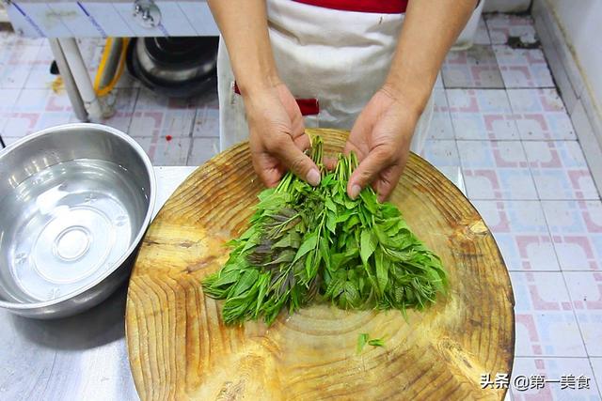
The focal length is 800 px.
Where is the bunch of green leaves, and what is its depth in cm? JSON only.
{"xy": [325, 252], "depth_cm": 88.5}
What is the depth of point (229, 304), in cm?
86.7
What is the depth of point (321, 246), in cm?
88.6
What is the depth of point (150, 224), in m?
0.921
